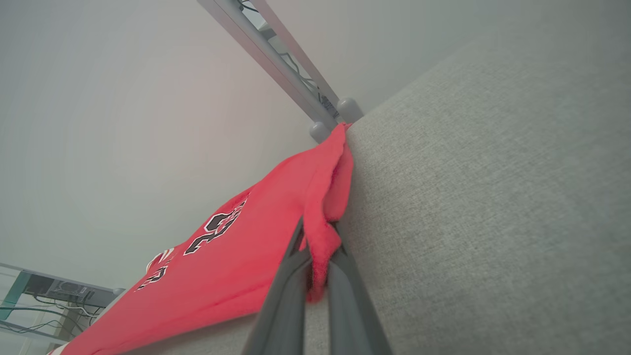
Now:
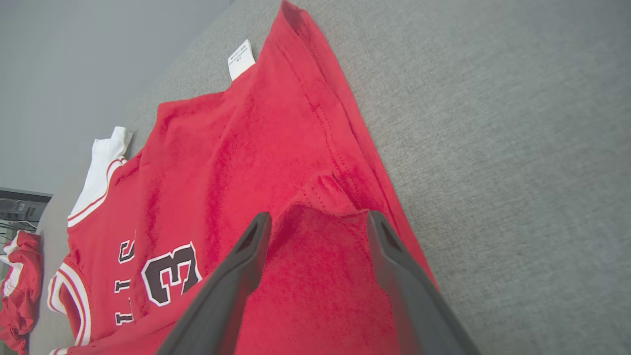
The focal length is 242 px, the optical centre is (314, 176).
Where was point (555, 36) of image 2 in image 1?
out of view
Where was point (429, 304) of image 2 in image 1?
on the gripper
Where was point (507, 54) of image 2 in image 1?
out of view
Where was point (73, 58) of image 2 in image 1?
[156, 177]
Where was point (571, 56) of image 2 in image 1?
out of view
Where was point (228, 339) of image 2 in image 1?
on the gripper
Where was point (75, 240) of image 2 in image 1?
out of view
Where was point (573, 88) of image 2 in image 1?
out of view
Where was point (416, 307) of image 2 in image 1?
on the gripper
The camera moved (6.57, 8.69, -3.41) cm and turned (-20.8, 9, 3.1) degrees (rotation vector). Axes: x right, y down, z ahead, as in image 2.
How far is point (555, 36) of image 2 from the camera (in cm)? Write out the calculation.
Same point in image 1: out of view, so can't triangulate
Estimated depth ≈ 10.9 cm
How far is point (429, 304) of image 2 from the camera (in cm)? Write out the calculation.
Same point in image 1: it moves with the camera, so can't triangulate
Estimated depth ≈ 6.2 cm
